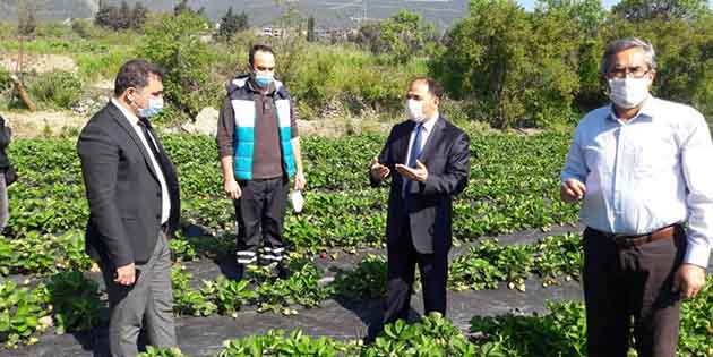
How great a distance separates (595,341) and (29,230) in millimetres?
6479

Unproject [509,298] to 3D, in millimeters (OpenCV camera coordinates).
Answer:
(1426, 1116, 5531)

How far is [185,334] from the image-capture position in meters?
4.49

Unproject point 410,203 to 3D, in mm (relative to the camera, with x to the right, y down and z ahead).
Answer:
(379, 176, 4195)

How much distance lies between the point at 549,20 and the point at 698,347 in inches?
794

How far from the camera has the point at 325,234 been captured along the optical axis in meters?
6.69

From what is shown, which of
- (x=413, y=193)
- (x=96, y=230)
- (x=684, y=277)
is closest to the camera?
(x=684, y=277)

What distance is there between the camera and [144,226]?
3.52 metres

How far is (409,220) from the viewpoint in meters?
4.20

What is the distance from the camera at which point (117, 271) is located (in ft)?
11.2

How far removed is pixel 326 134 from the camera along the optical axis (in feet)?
62.3

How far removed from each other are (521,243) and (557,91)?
17.5 m

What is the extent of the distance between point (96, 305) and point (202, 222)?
10.5 feet

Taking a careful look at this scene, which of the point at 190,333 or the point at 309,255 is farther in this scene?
the point at 309,255

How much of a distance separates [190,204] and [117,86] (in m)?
4.67

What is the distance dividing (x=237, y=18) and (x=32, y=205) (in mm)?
25237

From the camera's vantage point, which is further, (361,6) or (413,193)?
(361,6)

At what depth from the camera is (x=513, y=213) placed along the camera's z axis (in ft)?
26.5

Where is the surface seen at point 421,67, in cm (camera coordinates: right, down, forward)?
(288, -491, 2631)

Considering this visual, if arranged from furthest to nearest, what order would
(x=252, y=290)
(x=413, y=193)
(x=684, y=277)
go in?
(x=252, y=290) → (x=413, y=193) → (x=684, y=277)

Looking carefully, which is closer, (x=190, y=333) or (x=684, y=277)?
(x=684, y=277)

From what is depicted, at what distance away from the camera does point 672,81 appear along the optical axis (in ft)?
90.4

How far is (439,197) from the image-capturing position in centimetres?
422
